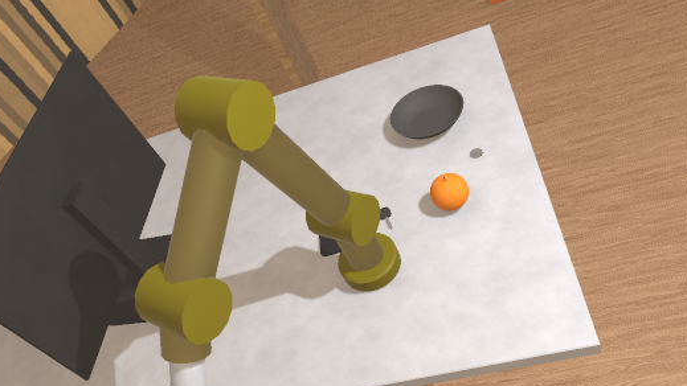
| spatial distance the monitor at <65, 225> to the bowl at <426, 111> | 0.75 m. |
| farther one between the monitor at <65, 225> and the bowl at <426, 111> | The bowl. |
| the point at <78, 349> range from camera | 1.07 m. |
